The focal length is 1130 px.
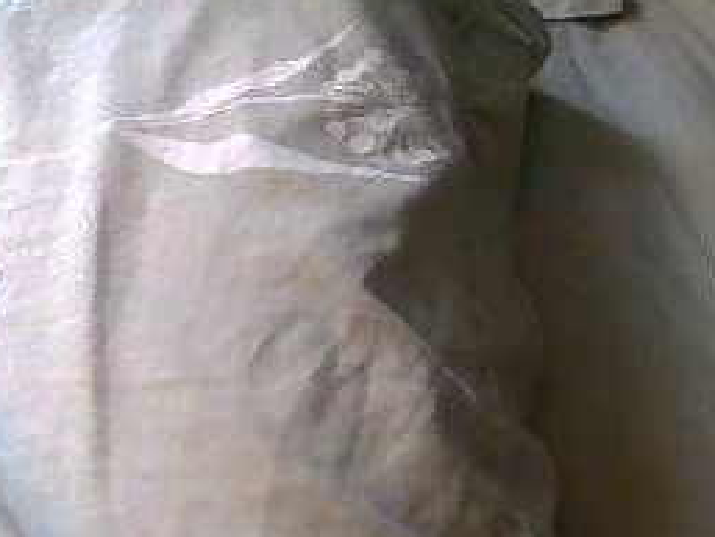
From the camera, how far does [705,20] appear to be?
587mm

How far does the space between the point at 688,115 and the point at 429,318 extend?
0.879 ft

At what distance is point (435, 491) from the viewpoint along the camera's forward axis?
29.0 cm

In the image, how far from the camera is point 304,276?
1.097 ft

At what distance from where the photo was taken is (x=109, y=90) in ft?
1.401

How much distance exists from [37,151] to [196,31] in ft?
0.249

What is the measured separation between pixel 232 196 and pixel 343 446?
0.359ft

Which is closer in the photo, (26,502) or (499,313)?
(26,502)

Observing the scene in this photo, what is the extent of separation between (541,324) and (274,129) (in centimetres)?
14.2

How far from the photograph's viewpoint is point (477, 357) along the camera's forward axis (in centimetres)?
34.2

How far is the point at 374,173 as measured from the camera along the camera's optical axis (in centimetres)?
37.1

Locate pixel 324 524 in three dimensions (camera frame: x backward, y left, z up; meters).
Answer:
(-0.274, 0.008, -0.064)

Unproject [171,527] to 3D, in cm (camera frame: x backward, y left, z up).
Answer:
(-27.9, 4.7, -6.5)

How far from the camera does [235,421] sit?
0.985 feet

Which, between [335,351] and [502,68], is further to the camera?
[502,68]

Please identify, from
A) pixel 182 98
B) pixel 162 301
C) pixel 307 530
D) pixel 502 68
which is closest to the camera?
pixel 307 530

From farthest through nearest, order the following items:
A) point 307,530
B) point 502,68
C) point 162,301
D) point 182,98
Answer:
point 502,68, point 182,98, point 162,301, point 307,530

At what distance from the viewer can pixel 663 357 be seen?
452mm

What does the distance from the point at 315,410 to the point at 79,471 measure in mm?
66

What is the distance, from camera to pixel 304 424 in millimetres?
297

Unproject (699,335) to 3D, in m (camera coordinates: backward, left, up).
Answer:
(-0.459, -0.141, -0.028)

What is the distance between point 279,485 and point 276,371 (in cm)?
3.9

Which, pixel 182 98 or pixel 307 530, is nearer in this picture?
pixel 307 530
